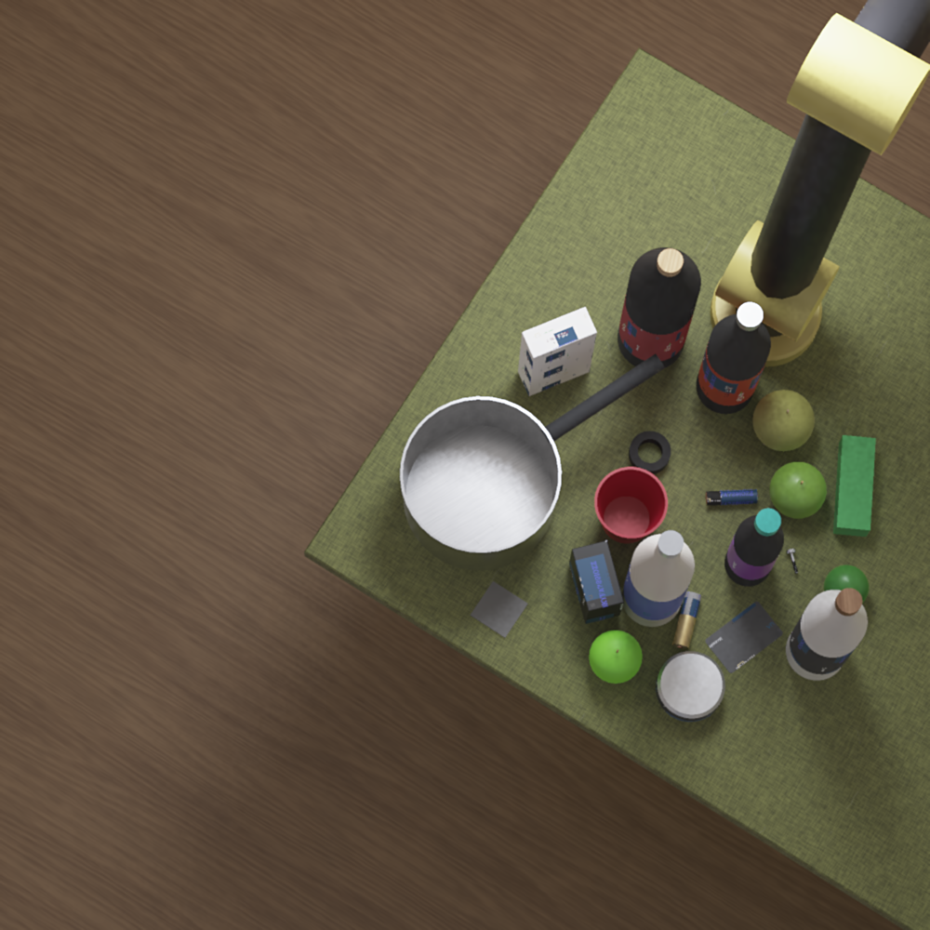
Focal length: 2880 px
Judging by eye, the bottle at column 754, row 548 is 3.50 meters from the camera.
Judging by eye, point column 630, row 337 is 3.64 meters from the camera.
Judging by eye, the box at column 556, row 352 is 3.57 meters from the camera.
Judging by eye, point column 612, row 538 is 3.67 meters from the camera.
Judging by eye, point column 924, row 915 is 3.55 meters from the camera.
